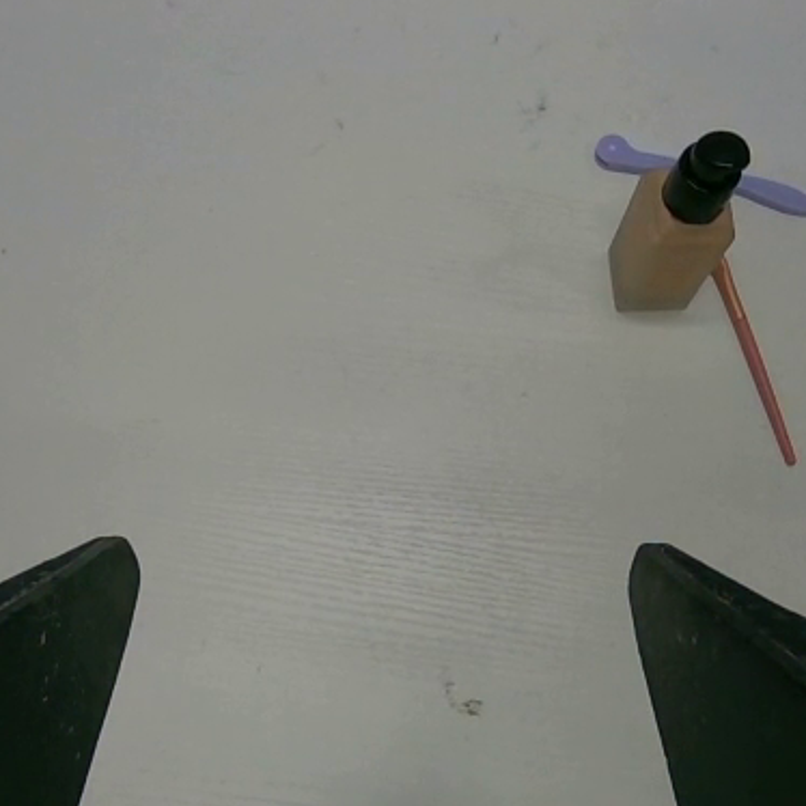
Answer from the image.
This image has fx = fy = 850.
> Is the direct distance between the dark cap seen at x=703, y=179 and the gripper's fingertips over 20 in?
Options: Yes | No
No
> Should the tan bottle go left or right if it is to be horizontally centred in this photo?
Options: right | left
left
